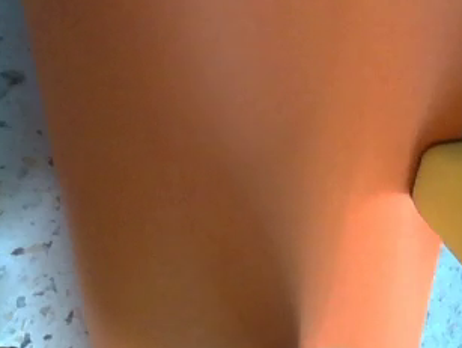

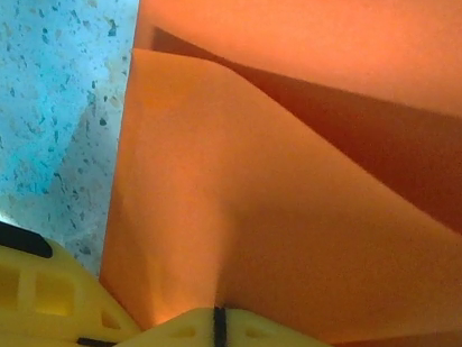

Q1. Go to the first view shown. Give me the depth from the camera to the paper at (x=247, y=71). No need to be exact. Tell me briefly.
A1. It's 0.07 meters away.

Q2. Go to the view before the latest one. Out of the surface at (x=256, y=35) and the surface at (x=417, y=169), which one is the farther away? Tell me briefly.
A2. The surface at (x=417, y=169), by depth.

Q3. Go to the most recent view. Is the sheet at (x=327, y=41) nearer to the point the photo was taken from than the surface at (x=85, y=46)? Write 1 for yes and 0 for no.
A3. 1

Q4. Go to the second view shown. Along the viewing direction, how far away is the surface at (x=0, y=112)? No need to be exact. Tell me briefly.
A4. Looks like 0.13 meters.

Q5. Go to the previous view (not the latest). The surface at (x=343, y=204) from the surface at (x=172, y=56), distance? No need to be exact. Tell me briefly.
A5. Approximately 0.04 meters.

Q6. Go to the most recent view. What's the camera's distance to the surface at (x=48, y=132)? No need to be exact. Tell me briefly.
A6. It's 0.11 meters away.

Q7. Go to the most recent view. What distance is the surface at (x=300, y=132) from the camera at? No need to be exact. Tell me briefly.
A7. The camera is 0.07 meters from the surface at (x=300, y=132).

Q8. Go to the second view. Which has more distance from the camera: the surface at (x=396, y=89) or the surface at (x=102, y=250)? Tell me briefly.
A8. The more distant is the surface at (x=102, y=250).

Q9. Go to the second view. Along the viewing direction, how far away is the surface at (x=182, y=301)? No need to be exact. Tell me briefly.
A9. Looks like 0.10 meters.

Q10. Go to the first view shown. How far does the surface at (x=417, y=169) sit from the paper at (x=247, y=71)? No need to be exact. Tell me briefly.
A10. 0.06 meters or so.

